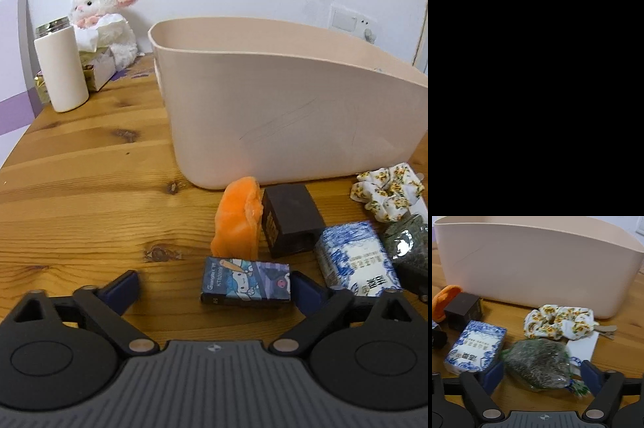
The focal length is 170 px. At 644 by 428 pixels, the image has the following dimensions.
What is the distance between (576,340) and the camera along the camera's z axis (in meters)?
0.190

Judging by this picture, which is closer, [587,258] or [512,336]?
[587,258]

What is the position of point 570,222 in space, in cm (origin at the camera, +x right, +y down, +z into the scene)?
(6.4, -20.3, 30.9)

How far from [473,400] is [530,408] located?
0.094 metres

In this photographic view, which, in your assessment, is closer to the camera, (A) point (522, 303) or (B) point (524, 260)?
(B) point (524, 260)

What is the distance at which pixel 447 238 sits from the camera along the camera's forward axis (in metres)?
0.174

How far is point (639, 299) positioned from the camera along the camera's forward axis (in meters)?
0.308

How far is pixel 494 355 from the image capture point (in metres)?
0.161

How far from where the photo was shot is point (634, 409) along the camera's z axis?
0.054m

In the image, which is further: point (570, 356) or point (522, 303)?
point (522, 303)

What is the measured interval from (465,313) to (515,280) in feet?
0.232

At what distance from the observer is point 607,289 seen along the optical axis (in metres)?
0.196

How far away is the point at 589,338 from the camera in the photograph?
0.636 feet

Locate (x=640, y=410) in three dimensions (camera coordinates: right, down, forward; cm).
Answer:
(3.9, 3.4, 5.3)

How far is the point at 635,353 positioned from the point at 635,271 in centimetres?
10.7

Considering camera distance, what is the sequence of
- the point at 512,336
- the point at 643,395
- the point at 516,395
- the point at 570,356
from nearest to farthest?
1. the point at 643,395
2. the point at 516,395
3. the point at 570,356
4. the point at 512,336

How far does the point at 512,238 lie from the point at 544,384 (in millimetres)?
145

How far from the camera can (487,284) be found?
21.9 cm

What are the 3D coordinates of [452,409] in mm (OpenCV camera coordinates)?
(-34, 34, 56)

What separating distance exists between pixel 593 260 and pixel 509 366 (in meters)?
0.137

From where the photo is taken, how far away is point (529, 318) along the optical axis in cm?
19.8

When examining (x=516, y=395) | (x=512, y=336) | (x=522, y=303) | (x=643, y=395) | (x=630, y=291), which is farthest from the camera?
(x=630, y=291)

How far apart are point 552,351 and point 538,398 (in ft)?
0.153
